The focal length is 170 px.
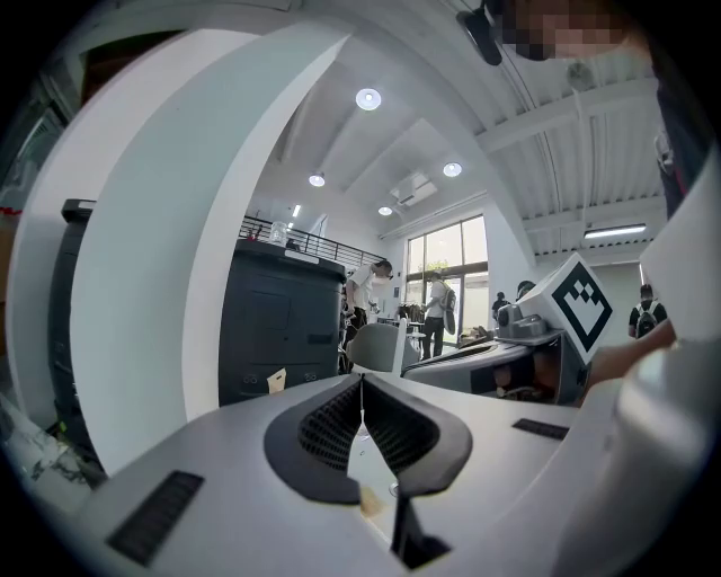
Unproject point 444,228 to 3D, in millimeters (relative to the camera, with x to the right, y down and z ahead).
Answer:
(3074, -2264, 5612)

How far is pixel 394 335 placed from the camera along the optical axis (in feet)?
2.922

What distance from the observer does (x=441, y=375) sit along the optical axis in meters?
0.122

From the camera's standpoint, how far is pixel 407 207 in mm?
6197

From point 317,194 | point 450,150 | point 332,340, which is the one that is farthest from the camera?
point 317,194

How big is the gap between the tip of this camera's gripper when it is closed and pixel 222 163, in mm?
314

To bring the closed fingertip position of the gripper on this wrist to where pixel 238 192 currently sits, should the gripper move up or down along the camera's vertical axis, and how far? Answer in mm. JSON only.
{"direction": "up", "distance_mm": 241}

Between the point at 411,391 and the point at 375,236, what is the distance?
750.9 centimetres

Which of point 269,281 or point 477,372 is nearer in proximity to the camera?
point 477,372

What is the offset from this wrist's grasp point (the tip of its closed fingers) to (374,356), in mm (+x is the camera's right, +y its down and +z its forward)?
(76, 320, 809)

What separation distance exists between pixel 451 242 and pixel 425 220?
1.279 metres

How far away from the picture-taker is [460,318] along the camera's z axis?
4816 millimetres

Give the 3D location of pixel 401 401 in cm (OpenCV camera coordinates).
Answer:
(1.9, 5.2, 6.9)

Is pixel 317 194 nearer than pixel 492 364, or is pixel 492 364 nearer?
pixel 492 364

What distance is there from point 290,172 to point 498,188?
6.128 meters

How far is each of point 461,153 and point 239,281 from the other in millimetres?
2083

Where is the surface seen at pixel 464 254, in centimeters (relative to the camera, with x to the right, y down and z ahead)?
(339.8, -117.8, 494.9)

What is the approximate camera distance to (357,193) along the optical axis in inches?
235.59

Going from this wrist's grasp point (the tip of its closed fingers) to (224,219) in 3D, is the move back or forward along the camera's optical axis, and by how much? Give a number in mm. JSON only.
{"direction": "forward", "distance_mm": 122}

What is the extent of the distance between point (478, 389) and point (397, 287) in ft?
22.637

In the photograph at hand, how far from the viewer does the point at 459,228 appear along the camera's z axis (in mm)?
5170

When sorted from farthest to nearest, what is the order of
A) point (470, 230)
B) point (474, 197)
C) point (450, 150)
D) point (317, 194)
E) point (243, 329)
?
point (317, 194), point (470, 230), point (474, 197), point (450, 150), point (243, 329)

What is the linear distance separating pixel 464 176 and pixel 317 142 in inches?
184.09

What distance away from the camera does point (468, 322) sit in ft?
15.008

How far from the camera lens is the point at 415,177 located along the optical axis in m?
4.646

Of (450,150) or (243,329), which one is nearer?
(243,329)

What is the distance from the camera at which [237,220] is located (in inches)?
12.60
